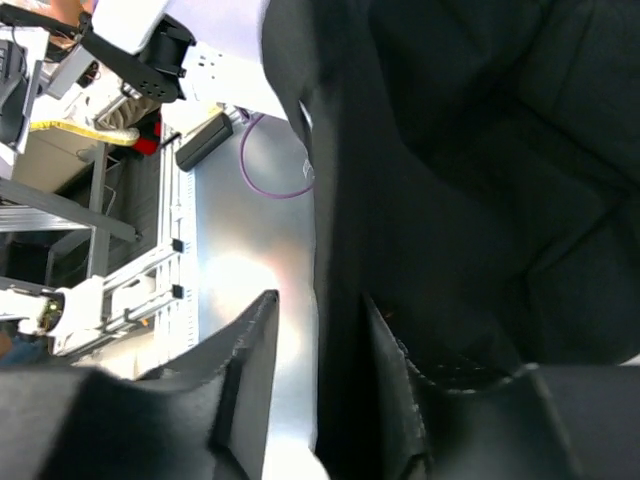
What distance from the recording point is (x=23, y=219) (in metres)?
2.064

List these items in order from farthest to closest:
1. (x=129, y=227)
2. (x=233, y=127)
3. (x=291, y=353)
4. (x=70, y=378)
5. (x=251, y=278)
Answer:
(x=129, y=227)
(x=233, y=127)
(x=251, y=278)
(x=291, y=353)
(x=70, y=378)

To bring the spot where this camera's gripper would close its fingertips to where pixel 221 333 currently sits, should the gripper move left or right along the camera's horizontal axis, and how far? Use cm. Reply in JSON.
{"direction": "left", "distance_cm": 2.3}

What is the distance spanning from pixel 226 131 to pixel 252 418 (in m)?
0.854

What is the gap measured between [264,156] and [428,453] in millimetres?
777

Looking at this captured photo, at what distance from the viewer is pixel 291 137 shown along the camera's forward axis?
76.9 cm

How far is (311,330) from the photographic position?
60.8 centimetres

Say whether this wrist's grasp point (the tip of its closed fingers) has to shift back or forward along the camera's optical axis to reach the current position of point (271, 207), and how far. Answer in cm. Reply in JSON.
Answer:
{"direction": "forward", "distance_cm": 59.0}

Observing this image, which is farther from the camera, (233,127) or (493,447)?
(233,127)

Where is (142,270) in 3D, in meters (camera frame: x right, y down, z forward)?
(-0.408, 0.059, 0.877)

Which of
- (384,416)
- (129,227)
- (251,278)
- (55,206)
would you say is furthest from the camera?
(129,227)

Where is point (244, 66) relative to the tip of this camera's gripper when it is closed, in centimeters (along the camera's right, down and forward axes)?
(-10.4, -25.5, 36.8)

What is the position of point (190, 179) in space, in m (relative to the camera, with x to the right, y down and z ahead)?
(-0.312, -0.152, 0.914)

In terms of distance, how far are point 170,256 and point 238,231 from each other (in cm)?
19.1

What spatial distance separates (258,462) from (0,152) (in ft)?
2.348

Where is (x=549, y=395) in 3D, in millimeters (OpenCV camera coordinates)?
(19, 13, 32)

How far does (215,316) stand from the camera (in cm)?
73.0

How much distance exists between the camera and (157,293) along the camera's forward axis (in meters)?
0.810

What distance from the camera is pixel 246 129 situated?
857 mm

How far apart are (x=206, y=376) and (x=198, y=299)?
0.742 meters

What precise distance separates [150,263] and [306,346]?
1.507 feet

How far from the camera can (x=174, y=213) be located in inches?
35.73

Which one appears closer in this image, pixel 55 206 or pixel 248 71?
pixel 248 71

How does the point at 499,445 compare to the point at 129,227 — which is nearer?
the point at 499,445

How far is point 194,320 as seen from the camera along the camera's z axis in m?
0.757

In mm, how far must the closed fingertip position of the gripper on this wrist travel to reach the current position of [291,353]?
491

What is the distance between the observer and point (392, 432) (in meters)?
0.084
